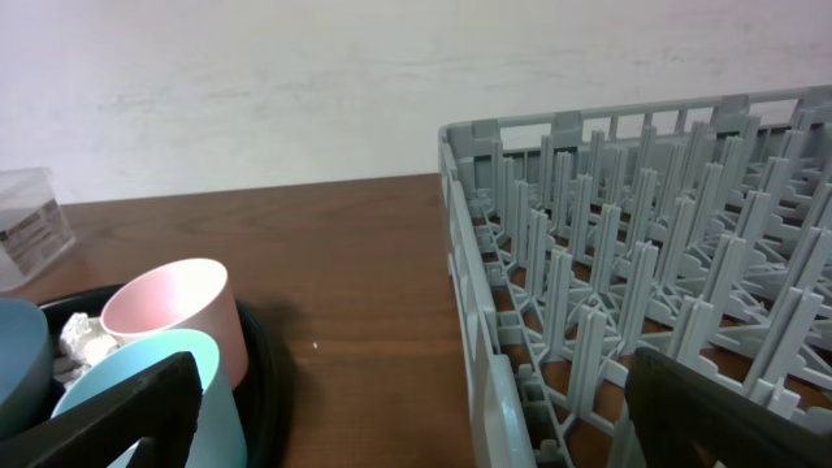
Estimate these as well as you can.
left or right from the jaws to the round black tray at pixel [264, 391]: left
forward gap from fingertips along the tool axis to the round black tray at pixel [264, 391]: 5.3 inches
